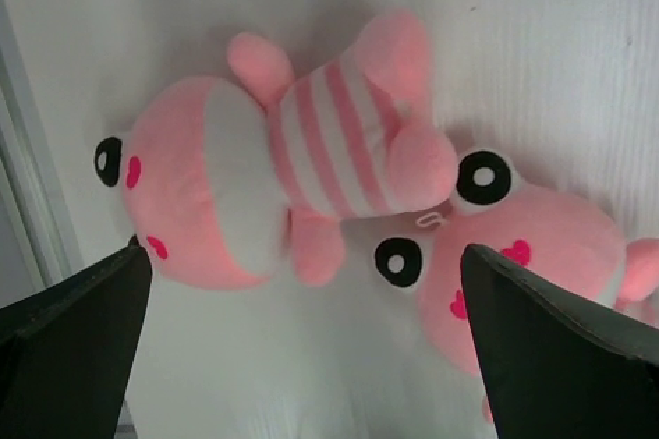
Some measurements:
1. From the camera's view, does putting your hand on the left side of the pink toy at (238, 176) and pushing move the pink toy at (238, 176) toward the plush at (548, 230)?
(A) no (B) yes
(B)
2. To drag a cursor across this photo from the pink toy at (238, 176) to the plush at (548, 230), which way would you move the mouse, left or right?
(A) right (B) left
(A)
